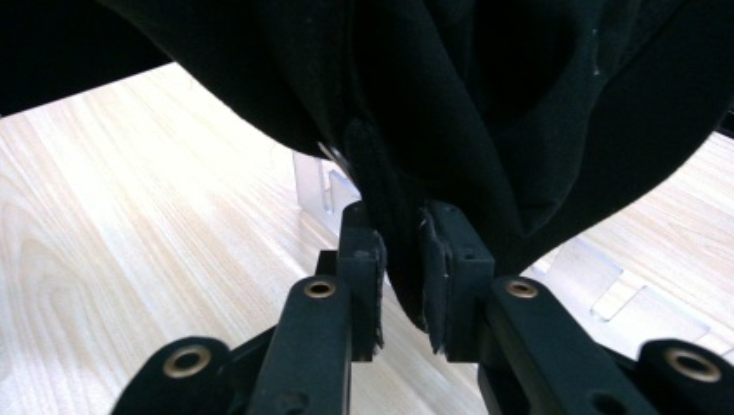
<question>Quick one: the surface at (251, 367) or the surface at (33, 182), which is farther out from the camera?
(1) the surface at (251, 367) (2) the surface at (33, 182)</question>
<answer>(2)</answer>
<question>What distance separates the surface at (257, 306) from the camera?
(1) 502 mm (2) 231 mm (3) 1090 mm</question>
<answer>(2)</answer>
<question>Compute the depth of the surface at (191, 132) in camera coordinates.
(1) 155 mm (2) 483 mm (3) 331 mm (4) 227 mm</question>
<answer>(3)</answer>
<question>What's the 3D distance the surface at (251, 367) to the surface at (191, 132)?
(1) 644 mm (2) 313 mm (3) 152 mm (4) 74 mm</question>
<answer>(2)</answer>
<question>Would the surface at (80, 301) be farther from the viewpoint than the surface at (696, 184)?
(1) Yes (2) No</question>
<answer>(2)</answer>
